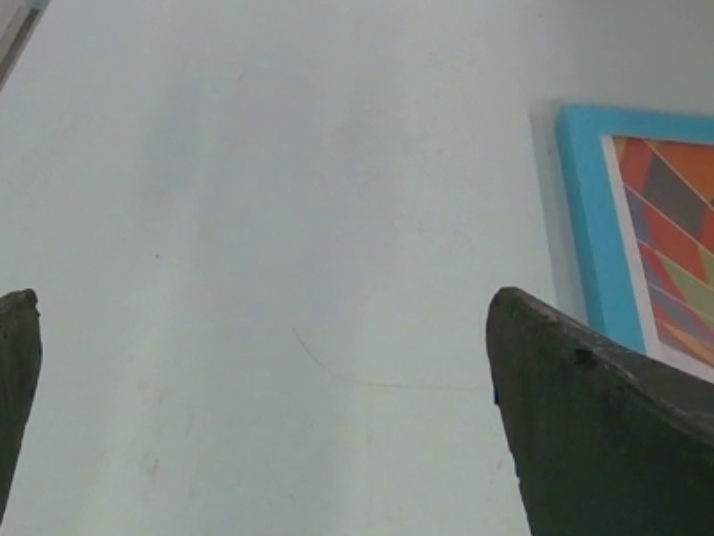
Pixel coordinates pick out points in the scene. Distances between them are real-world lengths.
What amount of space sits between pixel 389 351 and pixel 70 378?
172 millimetres

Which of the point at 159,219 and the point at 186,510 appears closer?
the point at 186,510

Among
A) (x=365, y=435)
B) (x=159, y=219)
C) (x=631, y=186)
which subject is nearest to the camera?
(x=365, y=435)

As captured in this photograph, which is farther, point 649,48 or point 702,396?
point 649,48

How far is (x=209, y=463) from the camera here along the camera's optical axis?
0.38 meters

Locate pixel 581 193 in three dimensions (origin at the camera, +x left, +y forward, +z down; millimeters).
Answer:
(-138, 494, -47)

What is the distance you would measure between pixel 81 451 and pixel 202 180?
0.19 metres

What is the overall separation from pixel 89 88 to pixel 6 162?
85 millimetres

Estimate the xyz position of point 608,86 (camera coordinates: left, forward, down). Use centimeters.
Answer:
(-18.2, 57.5, -13.4)

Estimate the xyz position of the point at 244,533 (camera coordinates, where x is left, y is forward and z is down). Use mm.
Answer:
(53, 363, 124)

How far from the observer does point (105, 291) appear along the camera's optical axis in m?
0.43

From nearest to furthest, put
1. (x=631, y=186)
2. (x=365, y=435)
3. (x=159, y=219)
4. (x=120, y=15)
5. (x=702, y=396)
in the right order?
(x=702, y=396), (x=365, y=435), (x=159, y=219), (x=631, y=186), (x=120, y=15)

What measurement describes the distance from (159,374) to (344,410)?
0.325ft

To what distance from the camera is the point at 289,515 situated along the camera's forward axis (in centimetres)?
37.0

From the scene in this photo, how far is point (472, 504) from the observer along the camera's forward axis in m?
0.39

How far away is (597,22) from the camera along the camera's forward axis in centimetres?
61.8

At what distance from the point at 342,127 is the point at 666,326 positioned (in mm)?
233

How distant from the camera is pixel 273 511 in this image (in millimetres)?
371

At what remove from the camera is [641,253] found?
47.4 cm

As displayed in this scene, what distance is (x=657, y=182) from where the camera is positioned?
509mm

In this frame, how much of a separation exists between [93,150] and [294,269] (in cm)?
16.1

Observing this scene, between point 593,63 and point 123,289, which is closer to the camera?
point 123,289

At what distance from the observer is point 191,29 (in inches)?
22.20
